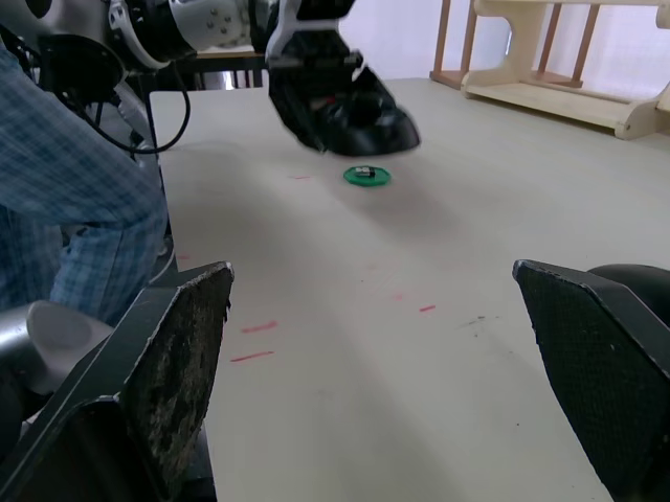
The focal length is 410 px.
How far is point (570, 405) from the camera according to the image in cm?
7.9

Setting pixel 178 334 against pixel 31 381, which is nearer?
pixel 178 334

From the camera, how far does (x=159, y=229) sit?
0.79m

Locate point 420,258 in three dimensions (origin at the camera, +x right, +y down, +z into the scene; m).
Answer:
(0.063, 0.007, 0.301)

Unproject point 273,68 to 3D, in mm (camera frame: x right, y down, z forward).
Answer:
(-43, -127, 285)

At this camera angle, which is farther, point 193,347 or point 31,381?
point 31,381

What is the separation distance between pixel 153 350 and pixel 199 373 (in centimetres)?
1.7

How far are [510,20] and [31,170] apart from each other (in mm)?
828

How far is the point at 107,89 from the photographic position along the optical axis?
357mm

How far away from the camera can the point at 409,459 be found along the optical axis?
0.17 m

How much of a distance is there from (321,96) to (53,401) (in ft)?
0.89

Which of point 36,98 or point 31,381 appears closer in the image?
point 31,381

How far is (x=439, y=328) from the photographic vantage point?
240mm

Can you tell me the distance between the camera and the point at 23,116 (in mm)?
553

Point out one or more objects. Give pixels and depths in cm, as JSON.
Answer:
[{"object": "receiver", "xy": [364, 172], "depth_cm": 42.9}]

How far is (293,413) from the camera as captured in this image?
19.3 cm

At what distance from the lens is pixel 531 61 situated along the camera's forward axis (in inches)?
30.24

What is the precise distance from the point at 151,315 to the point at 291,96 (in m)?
0.25
